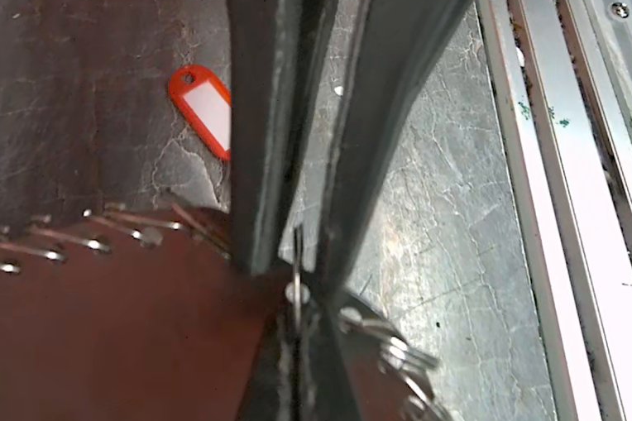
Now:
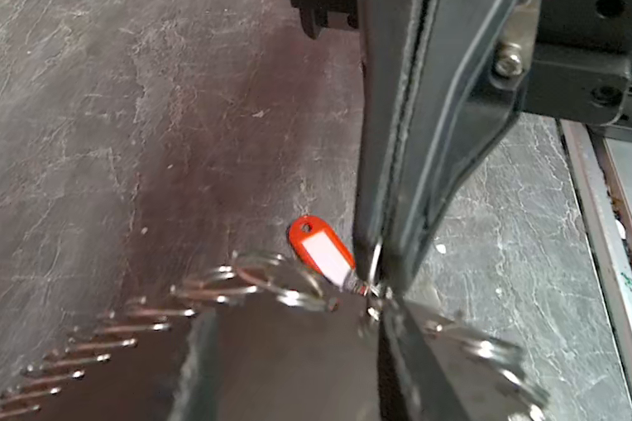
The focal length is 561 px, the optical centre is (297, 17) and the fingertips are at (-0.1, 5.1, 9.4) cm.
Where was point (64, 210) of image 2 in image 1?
out of view
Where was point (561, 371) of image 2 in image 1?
[455, 206]
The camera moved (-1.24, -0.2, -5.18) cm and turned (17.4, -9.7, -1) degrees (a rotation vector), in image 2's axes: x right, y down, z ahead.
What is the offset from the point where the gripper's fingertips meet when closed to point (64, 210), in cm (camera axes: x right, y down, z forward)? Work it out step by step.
Match in image 1: out of view, so can't triangulate
Depth ~ 27.9 cm
Right of the camera ~ -11.6 cm
Down from the camera ~ 9.0 cm
Offset = (right, down, depth) - fingertips = (-11.6, 9.0, 27.9) - (-0.1, 5.1, 9.4) = (-11.5, 3.9, 18.5) cm
Between the fingers? no
